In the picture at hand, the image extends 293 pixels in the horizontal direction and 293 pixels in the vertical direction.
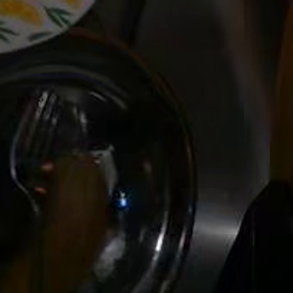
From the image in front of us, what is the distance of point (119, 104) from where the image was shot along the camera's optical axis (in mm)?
330

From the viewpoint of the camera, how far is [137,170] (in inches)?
13.77

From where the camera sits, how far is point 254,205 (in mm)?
90

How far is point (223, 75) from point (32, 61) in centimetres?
17.6

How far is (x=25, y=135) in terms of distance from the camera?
1.012 feet

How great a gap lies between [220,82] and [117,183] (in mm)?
128

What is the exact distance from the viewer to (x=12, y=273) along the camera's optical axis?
0.31 meters

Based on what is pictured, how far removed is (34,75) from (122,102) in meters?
0.05

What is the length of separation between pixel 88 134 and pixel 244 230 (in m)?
0.25

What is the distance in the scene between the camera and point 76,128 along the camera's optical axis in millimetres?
326

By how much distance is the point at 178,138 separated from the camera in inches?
13.61

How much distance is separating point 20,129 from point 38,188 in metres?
0.03

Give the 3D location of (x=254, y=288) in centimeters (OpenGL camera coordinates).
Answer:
(1.4, -1.8, -7.6)

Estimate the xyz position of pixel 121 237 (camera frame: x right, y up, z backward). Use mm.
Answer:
(-14, -53, -354)

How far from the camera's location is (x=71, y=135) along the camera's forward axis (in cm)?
32.5

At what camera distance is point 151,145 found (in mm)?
346

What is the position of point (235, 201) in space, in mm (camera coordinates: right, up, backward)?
(70, -43, -455)

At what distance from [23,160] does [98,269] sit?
0.266 feet
